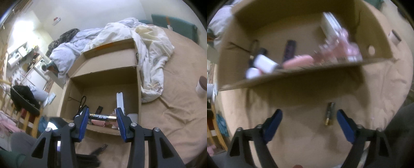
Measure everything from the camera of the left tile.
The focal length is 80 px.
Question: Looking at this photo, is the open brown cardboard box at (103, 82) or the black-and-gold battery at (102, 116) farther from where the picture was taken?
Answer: The open brown cardboard box.

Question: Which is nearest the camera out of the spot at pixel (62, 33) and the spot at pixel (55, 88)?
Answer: The spot at pixel (62, 33).

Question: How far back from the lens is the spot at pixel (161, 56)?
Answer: 29.7 centimeters.

